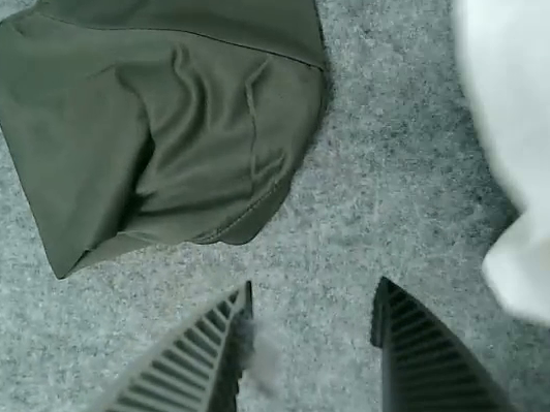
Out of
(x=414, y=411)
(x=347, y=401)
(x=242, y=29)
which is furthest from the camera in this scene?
(x=347, y=401)

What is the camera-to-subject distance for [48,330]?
0.921 ft

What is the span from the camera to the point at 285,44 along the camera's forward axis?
0.226 metres

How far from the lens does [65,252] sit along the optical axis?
24.9cm

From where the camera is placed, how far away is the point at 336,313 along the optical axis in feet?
0.820

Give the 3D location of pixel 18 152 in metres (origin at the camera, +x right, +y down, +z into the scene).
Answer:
(-0.140, -0.029, 0.261)

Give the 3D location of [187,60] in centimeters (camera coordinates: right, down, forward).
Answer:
(-4.0, -6.7, 21.9)

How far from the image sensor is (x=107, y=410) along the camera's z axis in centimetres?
8.3

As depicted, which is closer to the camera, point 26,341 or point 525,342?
point 525,342

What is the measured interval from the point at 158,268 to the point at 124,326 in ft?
0.134

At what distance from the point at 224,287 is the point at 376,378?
0.096m

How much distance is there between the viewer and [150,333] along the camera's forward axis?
27.1 centimetres

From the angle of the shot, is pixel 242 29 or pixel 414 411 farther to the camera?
pixel 242 29

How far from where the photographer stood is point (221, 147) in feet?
0.743

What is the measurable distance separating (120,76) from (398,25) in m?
0.140

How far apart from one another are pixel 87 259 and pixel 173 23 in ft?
0.429

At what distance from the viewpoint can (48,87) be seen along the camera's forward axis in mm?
248

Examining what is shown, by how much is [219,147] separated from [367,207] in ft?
0.271

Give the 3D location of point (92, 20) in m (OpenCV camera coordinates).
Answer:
(-0.085, -0.087, 0.226)

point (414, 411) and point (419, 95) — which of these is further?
point (419, 95)

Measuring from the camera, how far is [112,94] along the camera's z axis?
0.240m

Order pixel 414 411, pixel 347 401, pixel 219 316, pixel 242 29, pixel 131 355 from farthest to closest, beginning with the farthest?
pixel 131 355 > pixel 347 401 > pixel 242 29 > pixel 219 316 > pixel 414 411

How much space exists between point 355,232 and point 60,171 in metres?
0.160
